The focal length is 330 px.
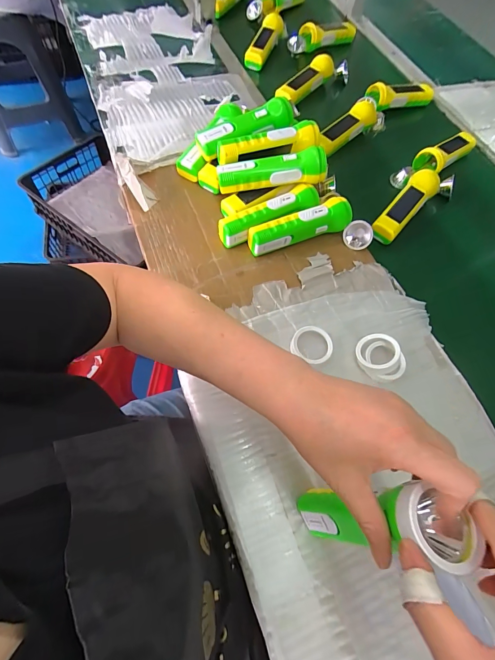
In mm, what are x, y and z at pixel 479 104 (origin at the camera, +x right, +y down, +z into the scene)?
(448, -436, 628)

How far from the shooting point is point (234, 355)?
0.257m

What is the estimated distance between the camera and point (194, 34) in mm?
645

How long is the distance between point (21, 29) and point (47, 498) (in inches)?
50.30

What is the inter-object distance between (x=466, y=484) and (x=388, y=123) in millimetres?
681

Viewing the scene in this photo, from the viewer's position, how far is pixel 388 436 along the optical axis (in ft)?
0.651

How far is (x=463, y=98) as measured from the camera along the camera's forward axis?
63.3cm

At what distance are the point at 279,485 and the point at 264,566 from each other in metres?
0.075

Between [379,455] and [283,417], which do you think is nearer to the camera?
[379,455]

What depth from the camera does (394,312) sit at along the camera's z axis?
451 millimetres

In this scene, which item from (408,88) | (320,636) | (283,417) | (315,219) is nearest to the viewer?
(283,417)

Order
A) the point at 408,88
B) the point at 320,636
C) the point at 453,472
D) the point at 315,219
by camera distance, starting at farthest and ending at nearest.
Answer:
the point at 408,88 > the point at 315,219 > the point at 320,636 > the point at 453,472

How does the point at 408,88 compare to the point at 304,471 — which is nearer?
the point at 304,471

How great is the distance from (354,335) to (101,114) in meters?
0.569

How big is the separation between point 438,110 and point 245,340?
678 millimetres

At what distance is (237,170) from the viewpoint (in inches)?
18.54

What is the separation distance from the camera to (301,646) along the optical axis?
29.7cm

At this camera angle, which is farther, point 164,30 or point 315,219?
point 164,30

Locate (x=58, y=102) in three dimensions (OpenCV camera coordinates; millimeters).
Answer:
(-691, -832, 1188)

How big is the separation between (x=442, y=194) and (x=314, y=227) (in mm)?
247

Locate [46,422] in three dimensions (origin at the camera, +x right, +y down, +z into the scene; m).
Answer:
(-0.121, 0.056, 0.195)

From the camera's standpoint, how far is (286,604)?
0.311 meters

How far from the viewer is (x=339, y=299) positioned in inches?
18.12
